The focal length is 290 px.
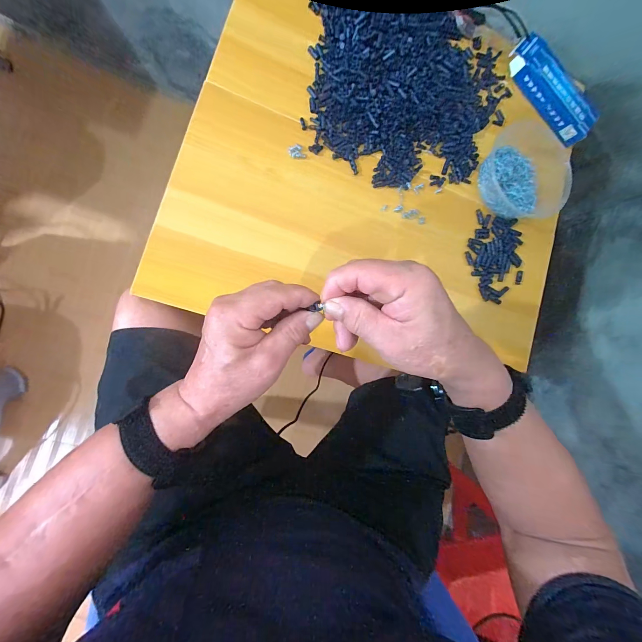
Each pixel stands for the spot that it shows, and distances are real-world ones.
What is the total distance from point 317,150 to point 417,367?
13.72 inches

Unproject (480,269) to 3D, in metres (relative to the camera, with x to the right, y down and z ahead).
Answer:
(0.249, -0.080, 0.460)

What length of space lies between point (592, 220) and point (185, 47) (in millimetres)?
1085

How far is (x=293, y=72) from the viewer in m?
0.410

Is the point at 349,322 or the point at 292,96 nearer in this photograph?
the point at 349,322

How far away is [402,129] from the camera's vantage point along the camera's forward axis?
43.0cm

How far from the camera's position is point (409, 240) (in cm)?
43.9

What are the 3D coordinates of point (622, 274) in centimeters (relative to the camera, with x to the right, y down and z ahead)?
(69.3, -10.8, 67.7)

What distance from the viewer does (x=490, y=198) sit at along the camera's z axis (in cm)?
44.7

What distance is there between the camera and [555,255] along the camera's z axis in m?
0.872

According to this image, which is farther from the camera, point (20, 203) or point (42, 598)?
point (20, 203)

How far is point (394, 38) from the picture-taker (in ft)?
1.367

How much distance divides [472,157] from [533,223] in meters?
0.145

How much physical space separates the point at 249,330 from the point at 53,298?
0.904 m

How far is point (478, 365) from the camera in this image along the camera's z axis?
0.216 m

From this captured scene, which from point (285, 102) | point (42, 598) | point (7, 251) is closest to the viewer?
point (42, 598)

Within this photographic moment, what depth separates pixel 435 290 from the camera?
197mm

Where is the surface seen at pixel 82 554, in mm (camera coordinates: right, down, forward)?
(-160, 156, 197)

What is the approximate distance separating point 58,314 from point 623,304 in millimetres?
1411

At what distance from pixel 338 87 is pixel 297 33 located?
9.5 cm

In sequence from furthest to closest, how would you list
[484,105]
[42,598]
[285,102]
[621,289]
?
1. [621,289]
2. [484,105]
3. [285,102]
4. [42,598]

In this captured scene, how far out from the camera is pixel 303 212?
400mm
